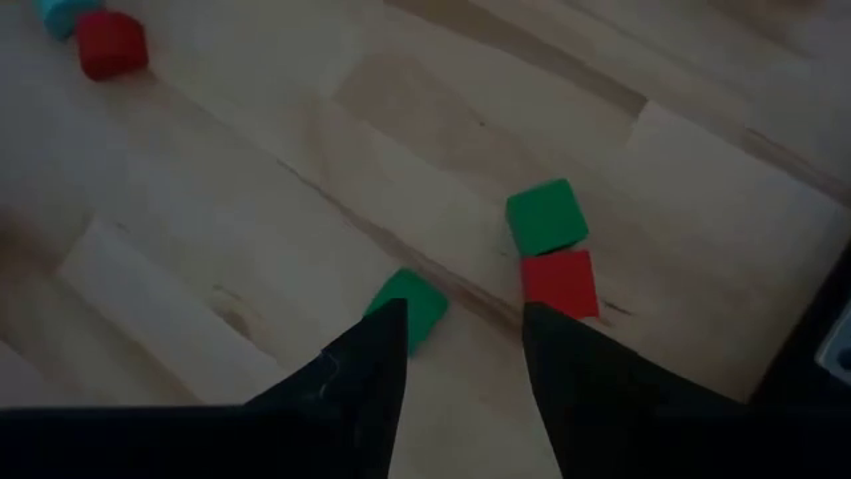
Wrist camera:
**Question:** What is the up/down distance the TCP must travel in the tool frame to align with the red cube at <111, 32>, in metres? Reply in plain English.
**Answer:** For the arm to point straight at the red cube at <111, 32>, its up/down shift in the gripper's own frame is 0.083 meters up.

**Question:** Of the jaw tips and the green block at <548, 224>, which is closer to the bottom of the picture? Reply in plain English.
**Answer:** The jaw tips are closer to the bottom edge than the green block at <548, 224>.

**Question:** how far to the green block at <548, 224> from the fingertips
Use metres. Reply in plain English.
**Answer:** Straight-line range from the fingertips to the green block at <548, 224>: 0.105 meters.

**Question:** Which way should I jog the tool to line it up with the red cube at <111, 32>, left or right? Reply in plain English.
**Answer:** Compared with the jaws, the red cube at <111, 32> is off to the left.

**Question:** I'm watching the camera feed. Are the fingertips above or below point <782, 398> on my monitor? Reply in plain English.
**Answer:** In the picture, the fingertips are above point <782, 398>.

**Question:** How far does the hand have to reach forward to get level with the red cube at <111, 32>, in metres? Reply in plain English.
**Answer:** Along where the gripper points, the separation between its tips and the red cube at <111, 32> is 0.192 meters.

